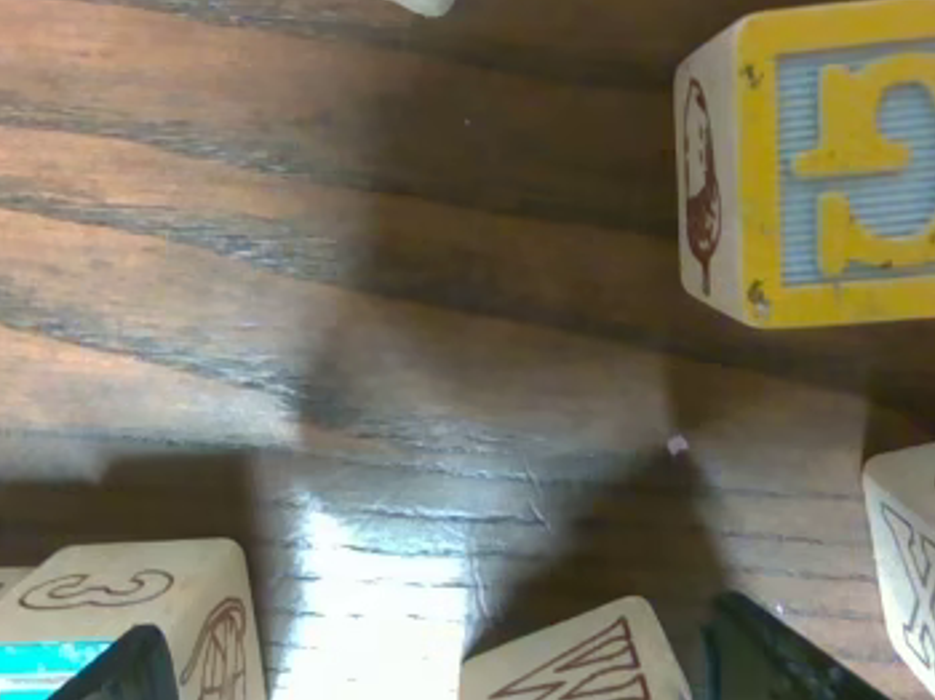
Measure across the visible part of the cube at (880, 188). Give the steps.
Real size ≈ 3.0 cm
Endpoints: (866, 1), (890, 318)
Size in pixels = √((890 - 866)² + (318 - 1)²) = 318 px
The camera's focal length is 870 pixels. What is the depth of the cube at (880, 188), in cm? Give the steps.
Distance = focal length × real size / size in pixels = 870 × 3.0 / 318 = 8.2 cm
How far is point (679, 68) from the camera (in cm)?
10.6
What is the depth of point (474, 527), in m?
0.124
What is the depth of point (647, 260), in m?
0.115
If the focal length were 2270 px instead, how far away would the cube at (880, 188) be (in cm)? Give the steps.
Distance = focal length × real size / size in pixels = 2270 × 3.0 / 318 = 21.4 cm
